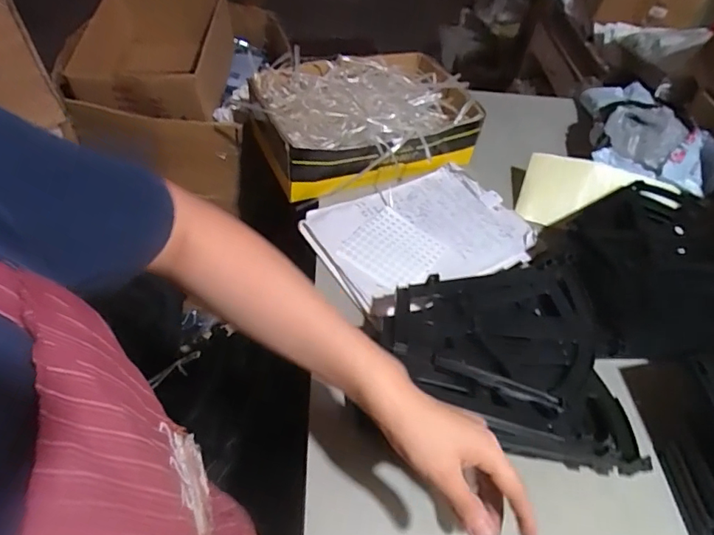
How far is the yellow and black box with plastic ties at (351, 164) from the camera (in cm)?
87.1
